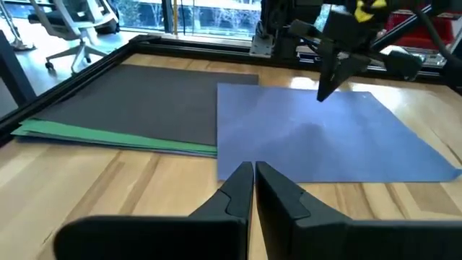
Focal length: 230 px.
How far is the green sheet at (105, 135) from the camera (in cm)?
30.3
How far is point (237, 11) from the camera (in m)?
3.058
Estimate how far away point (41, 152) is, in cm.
28.6
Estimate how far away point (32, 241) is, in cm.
20.1
